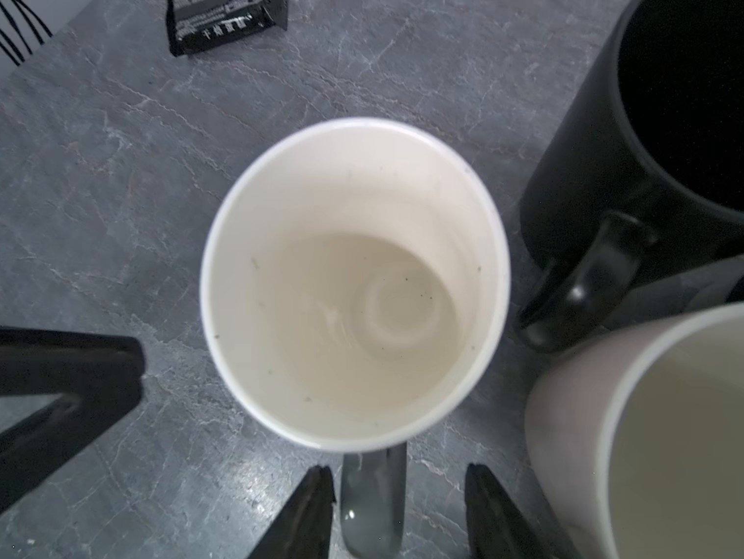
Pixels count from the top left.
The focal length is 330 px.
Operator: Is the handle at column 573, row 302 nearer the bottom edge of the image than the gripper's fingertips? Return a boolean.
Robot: false
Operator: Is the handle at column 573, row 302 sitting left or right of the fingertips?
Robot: right
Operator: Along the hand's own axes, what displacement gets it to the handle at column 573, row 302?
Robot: right: 0.058 m, then up: 0.038 m, then forward: 0.031 m
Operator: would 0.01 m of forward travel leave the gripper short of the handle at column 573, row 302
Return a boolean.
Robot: true
